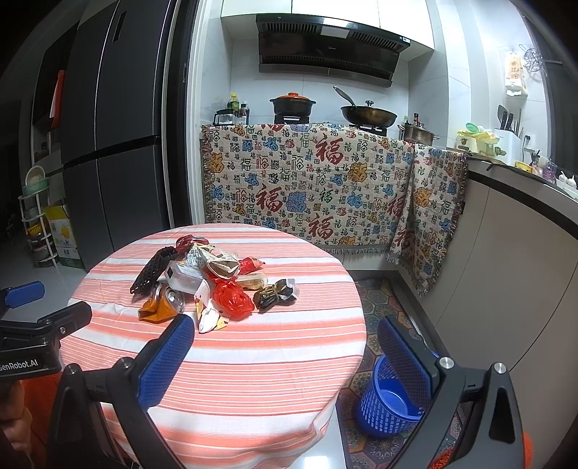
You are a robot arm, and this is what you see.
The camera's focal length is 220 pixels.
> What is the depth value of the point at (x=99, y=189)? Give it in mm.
804
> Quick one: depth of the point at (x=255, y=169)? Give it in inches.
34.4
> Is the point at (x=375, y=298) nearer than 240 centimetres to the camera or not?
Yes.
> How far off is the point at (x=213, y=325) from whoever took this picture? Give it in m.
0.320
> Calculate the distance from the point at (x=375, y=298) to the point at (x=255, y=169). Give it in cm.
86.2
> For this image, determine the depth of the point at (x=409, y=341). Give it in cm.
8.1
